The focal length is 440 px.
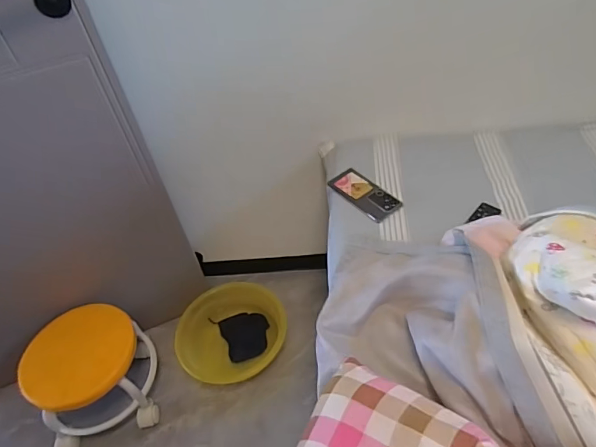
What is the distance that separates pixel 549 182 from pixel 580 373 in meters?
0.76

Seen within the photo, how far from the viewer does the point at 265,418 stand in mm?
1107

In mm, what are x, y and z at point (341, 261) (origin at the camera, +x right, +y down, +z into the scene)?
(82, 73, 838)

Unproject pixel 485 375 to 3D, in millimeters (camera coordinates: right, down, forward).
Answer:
(235, 190, 552)

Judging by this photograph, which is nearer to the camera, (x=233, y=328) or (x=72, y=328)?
(x=72, y=328)

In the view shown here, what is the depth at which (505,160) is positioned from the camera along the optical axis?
0.96m

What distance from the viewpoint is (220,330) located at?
1.25 meters

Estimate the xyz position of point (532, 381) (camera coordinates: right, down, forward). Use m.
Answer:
(0.277, 0.186, 0.519)

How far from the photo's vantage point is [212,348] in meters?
1.23

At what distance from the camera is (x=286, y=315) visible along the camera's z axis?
4.093 feet

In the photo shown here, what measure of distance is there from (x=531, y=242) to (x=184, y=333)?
927mm

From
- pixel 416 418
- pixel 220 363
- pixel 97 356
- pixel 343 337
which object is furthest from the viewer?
pixel 220 363

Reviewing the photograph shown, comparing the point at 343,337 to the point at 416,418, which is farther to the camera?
the point at 343,337

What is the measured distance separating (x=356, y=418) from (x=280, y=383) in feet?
2.17

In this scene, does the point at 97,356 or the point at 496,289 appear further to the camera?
the point at 97,356

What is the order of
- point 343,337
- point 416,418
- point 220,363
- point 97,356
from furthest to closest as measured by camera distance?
point 220,363, point 97,356, point 343,337, point 416,418

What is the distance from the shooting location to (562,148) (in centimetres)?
111.7

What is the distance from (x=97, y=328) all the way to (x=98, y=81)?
22.52 inches

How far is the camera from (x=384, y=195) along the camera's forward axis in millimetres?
931

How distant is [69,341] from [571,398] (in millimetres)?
1013

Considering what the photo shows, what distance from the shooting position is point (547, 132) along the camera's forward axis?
3.709 ft

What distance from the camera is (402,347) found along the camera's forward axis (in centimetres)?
67.6

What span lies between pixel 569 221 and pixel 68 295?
4.226 ft
